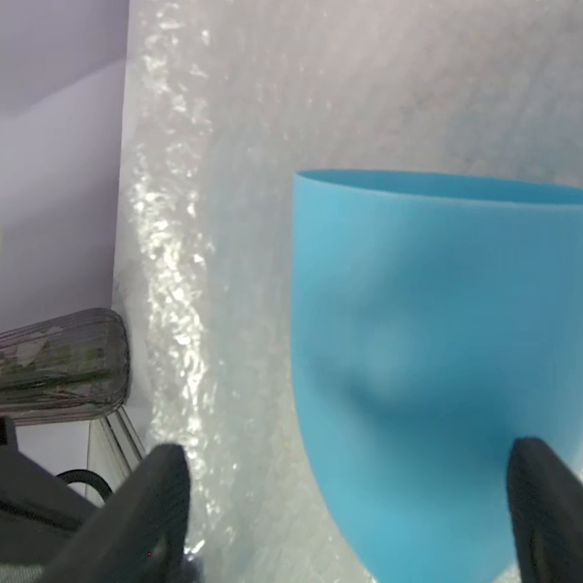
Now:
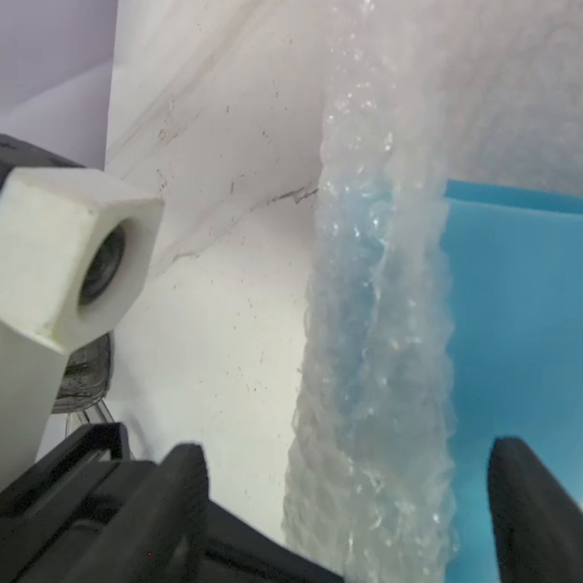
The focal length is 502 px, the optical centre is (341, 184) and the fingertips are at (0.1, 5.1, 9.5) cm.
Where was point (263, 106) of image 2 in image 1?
[272, 98]
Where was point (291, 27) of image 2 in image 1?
[301, 12]
